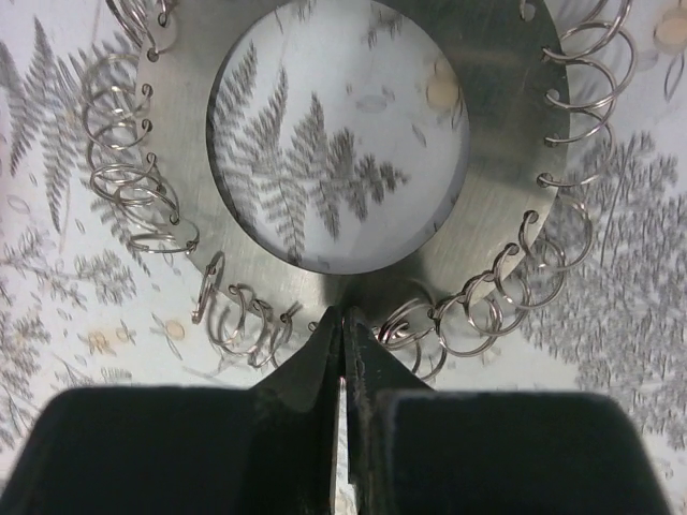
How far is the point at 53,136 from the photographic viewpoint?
15.9 cm

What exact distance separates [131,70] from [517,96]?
12.8cm

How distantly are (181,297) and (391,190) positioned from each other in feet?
0.32

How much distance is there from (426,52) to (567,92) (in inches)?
1.64

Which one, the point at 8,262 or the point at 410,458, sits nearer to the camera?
the point at 410,458

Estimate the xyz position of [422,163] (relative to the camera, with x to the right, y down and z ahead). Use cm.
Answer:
(2.4, -3.2, 13.5)

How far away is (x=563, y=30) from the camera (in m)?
0.12

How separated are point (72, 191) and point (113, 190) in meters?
0.02

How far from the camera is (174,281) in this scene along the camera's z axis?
0.17 metres

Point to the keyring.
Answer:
[505,162]

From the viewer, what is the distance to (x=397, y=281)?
14.6 centimetres

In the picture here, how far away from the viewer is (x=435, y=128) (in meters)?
0.13

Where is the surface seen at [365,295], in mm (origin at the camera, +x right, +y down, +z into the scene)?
(6, 12, 151)

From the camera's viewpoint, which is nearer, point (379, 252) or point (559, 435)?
point (559, 435)

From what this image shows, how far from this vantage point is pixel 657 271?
0.428 ft

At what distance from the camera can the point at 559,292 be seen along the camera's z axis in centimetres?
13.8

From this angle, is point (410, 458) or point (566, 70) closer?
point (410, 458)

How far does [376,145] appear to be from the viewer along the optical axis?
136 millimetres
